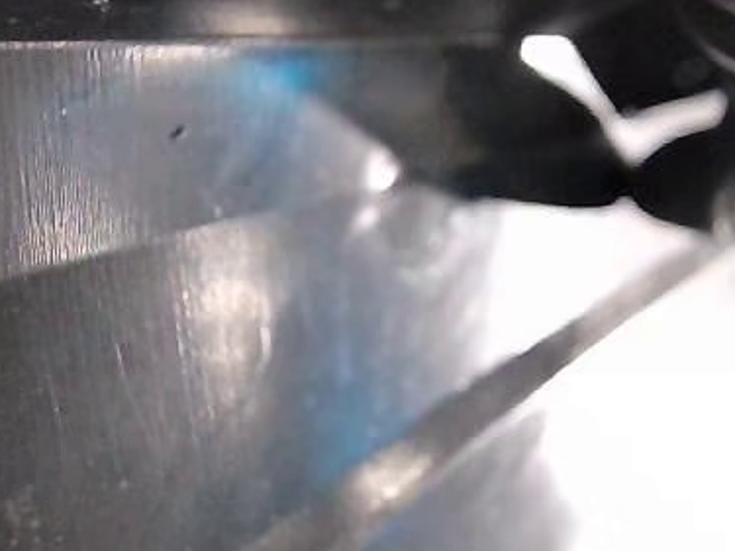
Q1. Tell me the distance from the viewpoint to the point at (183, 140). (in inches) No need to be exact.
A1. 4 inches

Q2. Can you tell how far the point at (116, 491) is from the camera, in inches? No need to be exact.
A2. 4 inches

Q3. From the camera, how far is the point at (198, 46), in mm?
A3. 109 millimetres

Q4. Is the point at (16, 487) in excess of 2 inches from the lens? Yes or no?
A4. yes

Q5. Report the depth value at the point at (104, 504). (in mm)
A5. 97 millimetres

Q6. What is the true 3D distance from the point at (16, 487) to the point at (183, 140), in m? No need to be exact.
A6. 0.06 metres

